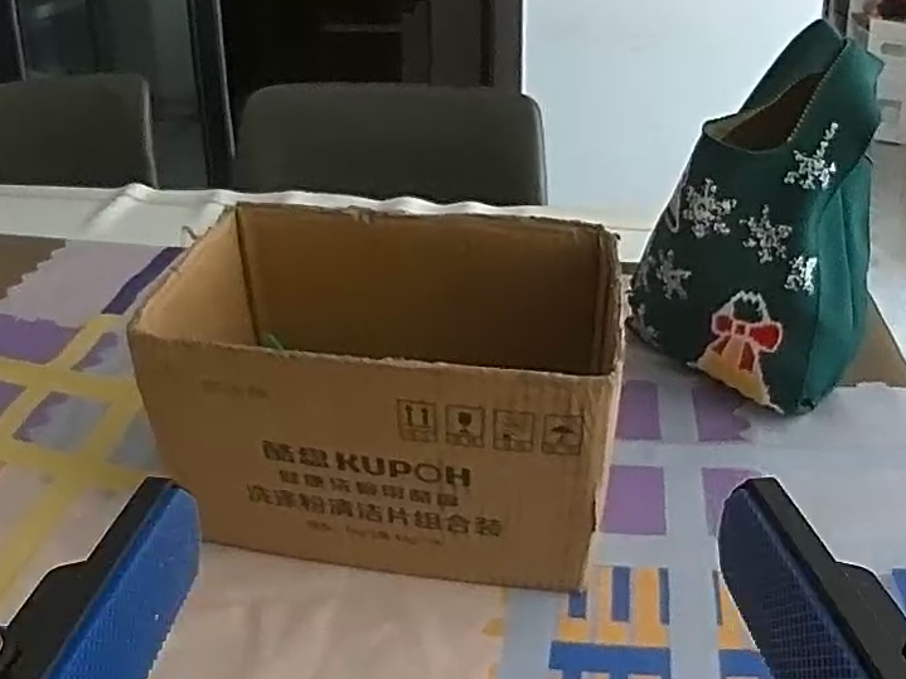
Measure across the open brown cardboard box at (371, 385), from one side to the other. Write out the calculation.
Physical span ≈ 20.4 cm
Edges: (350, 567), (393, 210)
Span in the image = √((393 - 350)² + (567 - 210)²) = 360 px
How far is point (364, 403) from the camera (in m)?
0.335
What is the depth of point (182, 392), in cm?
35.3
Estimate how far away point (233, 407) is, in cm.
35.1
